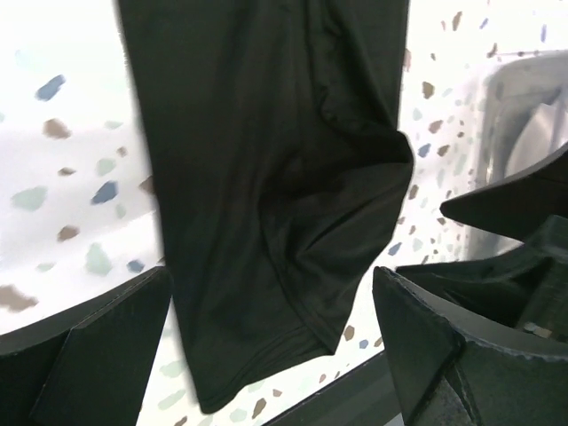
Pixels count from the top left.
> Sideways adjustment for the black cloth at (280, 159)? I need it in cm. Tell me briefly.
Taken left-right from the claw, the black cloth at (280, 159) is located 0.3 cm right.
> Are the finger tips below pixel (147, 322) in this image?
No.
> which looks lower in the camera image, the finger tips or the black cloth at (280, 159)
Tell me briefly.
In the camera image, the finger tips appear lower than the black cloth at (280, 159).
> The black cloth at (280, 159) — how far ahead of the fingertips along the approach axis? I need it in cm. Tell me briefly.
The gripper's remaining advance to be level with the black cloth at (280, 159) is 11.4 cm.
